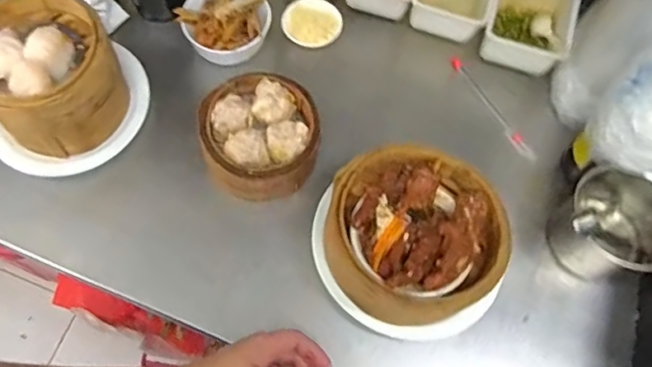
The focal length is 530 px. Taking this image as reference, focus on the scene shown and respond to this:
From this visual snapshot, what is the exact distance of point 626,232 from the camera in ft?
1.90

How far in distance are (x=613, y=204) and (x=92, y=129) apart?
55.8 cm

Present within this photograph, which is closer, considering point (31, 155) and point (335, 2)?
point (31, 155)

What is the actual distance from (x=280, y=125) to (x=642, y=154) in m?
0.33

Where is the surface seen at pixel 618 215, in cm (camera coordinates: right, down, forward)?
(29.5, 3.1, 58.5)

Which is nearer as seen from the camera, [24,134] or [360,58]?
[24,134]

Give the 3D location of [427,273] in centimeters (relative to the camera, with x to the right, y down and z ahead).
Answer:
(8.6, 7.7, 48.2)

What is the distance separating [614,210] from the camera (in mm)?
589

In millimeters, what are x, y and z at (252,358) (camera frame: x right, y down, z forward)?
(-61, 140, 432)

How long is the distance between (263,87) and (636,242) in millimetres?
408

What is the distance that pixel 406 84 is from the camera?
76.0 cm

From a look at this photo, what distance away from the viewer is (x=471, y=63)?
0.69 m

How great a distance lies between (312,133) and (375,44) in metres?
0.24

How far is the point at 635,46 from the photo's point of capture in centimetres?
49.9

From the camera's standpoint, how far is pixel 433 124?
2.552ft

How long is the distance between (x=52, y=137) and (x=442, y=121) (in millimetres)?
514

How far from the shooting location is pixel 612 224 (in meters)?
0.58

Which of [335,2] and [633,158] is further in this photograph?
[335,2]

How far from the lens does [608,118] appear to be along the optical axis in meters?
0.52

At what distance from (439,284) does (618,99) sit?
230 mm

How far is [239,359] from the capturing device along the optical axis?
42.5 cm
